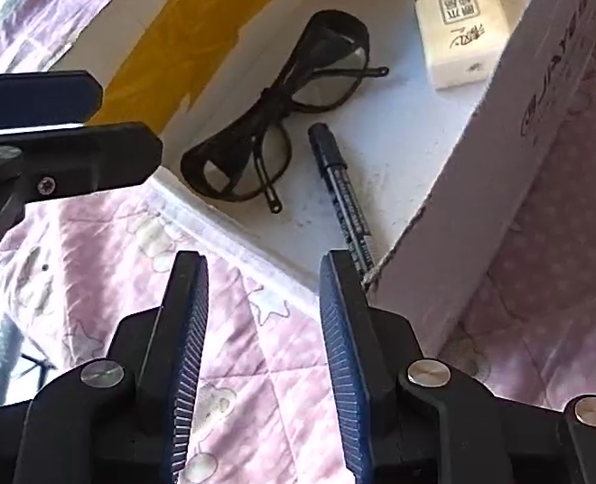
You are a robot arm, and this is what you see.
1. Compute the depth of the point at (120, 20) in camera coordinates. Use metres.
about 0.292 m
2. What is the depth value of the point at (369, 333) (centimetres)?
about 9.8 cm
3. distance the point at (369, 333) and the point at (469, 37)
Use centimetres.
about 24.8 cm
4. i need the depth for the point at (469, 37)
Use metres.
about 0.291 m
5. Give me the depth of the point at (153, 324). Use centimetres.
about 9.8 cm
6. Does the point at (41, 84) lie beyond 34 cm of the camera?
no
